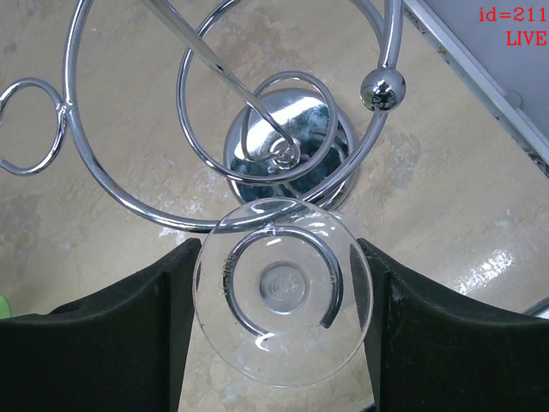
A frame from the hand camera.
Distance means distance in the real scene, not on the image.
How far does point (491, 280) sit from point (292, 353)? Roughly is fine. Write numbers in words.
Twenty-nine centimetres
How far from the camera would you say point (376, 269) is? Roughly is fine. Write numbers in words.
Eleven centimetres
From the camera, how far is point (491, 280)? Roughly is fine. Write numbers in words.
Thirty-three centimetres
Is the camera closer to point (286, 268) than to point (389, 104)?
No
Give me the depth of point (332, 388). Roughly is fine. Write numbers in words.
Thirty-six centimetres
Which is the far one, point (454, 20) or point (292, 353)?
Point (454, 20)
